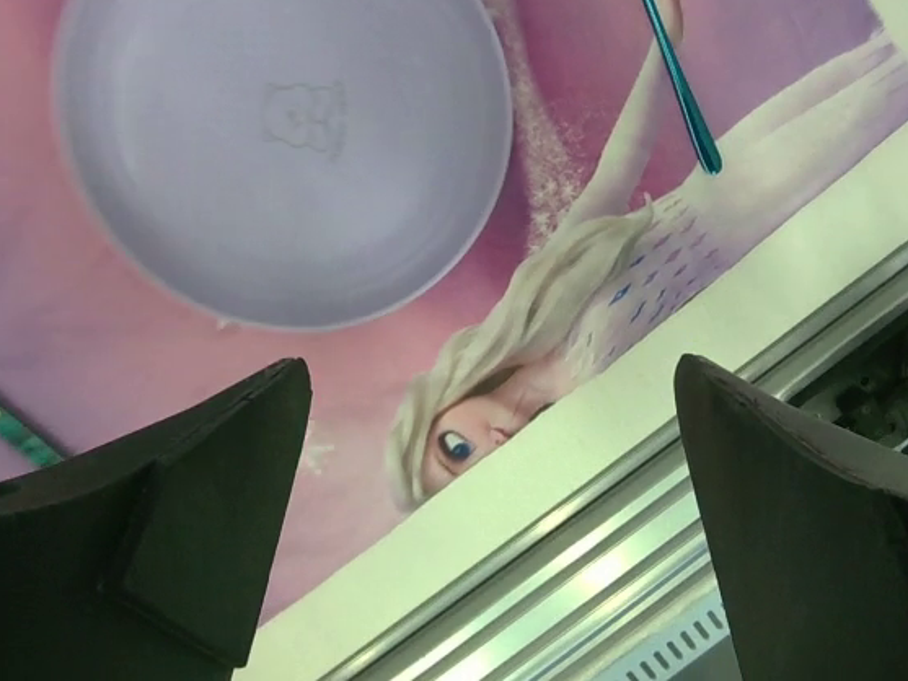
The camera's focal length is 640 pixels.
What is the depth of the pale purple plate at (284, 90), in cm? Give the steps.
Real span ~ 21.4 cm
Opposite edges: (57, 114), (511, 114)
Span in pixels = 511 - 57 = 454 px
Depth = focal length * real span / span in pixels = 640 * 21.4 / 454 = 30.2 cm
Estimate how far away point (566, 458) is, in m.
0.376
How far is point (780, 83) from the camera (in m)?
0.349
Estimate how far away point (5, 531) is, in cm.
5.8
